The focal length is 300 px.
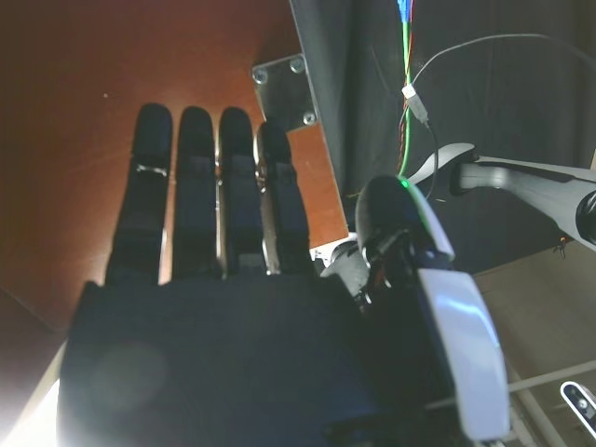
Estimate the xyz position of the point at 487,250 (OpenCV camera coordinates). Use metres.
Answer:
(0.676, 0.038, 1.052)

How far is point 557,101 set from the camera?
829 mm

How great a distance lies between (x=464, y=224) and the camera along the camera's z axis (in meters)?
0.98

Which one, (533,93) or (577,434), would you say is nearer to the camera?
(533,93)

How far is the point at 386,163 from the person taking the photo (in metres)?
0.83

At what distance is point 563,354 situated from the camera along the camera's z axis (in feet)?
6.50

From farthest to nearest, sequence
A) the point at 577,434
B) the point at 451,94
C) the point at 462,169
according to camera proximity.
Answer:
1. the point at 577,434
2. the point at 451,94
3. the point at 462,169

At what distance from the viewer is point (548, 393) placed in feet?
5.51

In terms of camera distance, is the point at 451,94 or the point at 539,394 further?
the point at 539,394

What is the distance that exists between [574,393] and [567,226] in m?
0.23

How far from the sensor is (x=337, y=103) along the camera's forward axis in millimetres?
714

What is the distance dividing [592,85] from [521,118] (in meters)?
0.26

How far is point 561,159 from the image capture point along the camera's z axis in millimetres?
933

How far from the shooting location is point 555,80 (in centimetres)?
79.4

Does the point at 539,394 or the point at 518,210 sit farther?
the point at 539,394

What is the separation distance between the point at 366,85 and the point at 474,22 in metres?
0.30

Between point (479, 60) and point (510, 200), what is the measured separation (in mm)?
473

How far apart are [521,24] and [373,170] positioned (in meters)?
0.51

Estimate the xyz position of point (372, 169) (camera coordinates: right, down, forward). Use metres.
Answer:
(0.203, -0.197, 0.822)

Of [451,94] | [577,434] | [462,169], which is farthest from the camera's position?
[577,434]

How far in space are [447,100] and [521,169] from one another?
38.6 centimetres

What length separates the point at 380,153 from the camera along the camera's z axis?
806 millimetres

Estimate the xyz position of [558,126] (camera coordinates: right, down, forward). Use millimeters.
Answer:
(798, -352, 870)
